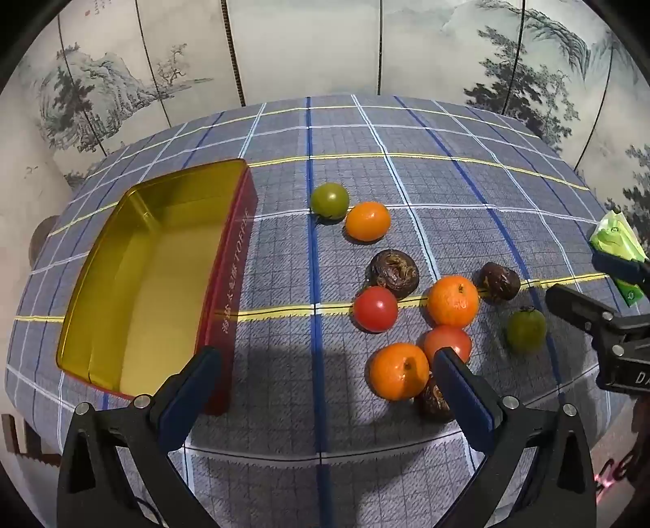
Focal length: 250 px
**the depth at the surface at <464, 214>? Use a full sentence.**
Seen from the camera, the surface at <464, 214> lies at a depth of 0.239 m.

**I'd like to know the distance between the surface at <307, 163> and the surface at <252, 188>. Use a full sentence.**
A string stretched from the surface at <307, 163> to the surface at <252, 188> would measure 0.094 m.

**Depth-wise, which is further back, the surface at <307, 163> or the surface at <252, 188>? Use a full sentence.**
Ranking the surface at <307, 163> and the surface at <252, 188> by depth, the farther comes out as the surface at <307, 163>.

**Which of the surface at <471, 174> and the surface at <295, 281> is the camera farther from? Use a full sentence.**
Between the surface at <471, 174> and the surface at <295, 281>, the greater distance from the camera belongs to the surface at <471, 174>.

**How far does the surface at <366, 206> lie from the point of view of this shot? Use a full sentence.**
The z-distance from the camera to the surface at <366, 206> is 0.203 m.

